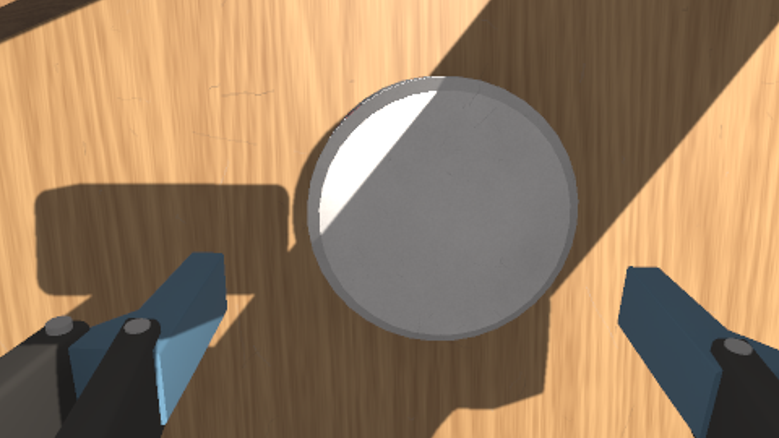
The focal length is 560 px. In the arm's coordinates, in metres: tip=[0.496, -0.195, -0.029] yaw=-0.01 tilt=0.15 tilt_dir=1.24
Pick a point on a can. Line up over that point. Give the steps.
Can: at (442, 208)
Spot straight below the gripper: (414, 255)
Error right in the image ~ 0.008 m
Error up in the image ~ 0.015 m
Image right, in the arm's axes = (cos(yaw), sin(yaw)) = (cos(-0.01), sin(-0.01)) = (1.000, -0.010)
Image up, in the arm's axes = (-sin(yaw), cos(yaw)) = (0.010, 1.000)
Move = error right * image right + error up * image up = 0.008 * (1.000, -0.010) + 0.015 * (0.010, 1.000) = (0.008, 0.015) m
Target = tip + move = (0.496, -0.195) + (0.008, 0.015) = (0.504, -0.180) m
Length of the move = sqrt(0.008**2 + 0.015**2) = 0.017 m
Lined up to begin with (within 0.02 m)? 0.017 < 0.02, so yes
